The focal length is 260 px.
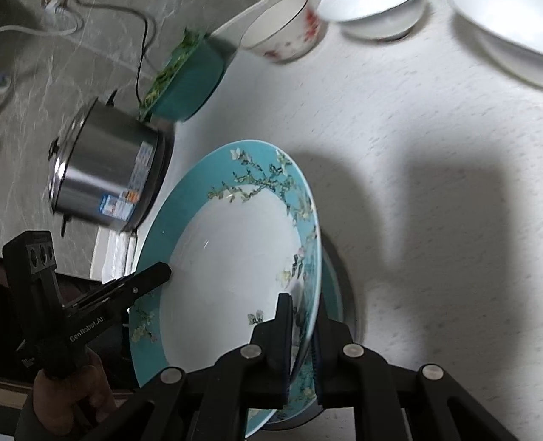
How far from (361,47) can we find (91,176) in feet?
1.407

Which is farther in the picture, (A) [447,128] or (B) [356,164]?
(B) [356,164]

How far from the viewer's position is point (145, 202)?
0.436m

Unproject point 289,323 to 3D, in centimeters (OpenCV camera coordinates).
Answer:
(0.6, 3.9, 9.4)

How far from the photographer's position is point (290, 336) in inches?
3.39

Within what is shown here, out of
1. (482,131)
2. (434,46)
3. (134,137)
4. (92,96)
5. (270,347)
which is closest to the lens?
(270,347)

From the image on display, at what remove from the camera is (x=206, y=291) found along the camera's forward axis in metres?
0.195

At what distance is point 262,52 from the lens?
266mm

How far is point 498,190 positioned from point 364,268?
0.109 m

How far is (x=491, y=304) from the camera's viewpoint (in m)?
0.104

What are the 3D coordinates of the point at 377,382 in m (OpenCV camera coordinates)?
(0.028, 0.043, 0.056)

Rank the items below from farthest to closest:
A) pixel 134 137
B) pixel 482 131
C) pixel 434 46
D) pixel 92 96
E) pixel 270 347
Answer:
pixel 92 96 → pixel 134 137 → pixel 434 46 → pixel 482 131 → pixel 270 347

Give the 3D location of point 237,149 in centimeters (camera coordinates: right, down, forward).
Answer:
(-2.5, -5.1, 18.0)

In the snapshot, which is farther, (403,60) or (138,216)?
(138,216)

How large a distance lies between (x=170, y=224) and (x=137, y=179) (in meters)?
0.234

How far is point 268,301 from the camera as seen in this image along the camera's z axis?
0.493ft

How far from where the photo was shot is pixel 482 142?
13.0 cm

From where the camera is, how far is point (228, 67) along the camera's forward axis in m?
0.433

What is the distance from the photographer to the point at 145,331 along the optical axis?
0.667ft

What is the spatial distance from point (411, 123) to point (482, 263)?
11.5cm

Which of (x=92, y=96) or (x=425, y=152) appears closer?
(x=425, y=152)

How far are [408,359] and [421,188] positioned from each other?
0.374 ft

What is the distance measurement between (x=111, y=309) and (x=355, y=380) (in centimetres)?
19.5
